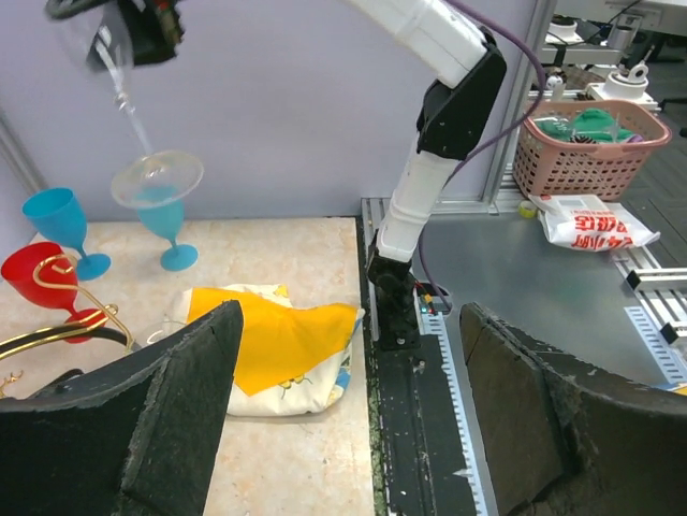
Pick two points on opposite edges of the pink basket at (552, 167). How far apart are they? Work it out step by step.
True span ≈ 22.2 cm
Edge pixels: (589, 194), (595, 101)
Span in the image = √((595 - 589)² + (194 - 101)²) = 93 px
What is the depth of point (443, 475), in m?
0.57
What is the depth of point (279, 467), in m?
0.58
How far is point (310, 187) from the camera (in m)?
0.96
